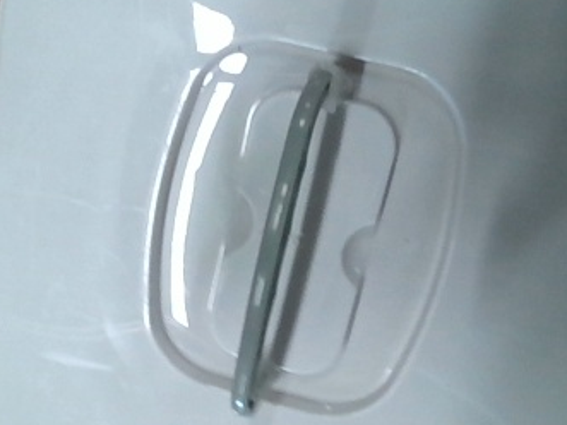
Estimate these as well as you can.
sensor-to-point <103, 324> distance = 24 cm
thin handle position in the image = <280, 244>
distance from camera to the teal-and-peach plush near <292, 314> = not in this picture
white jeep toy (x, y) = not visible
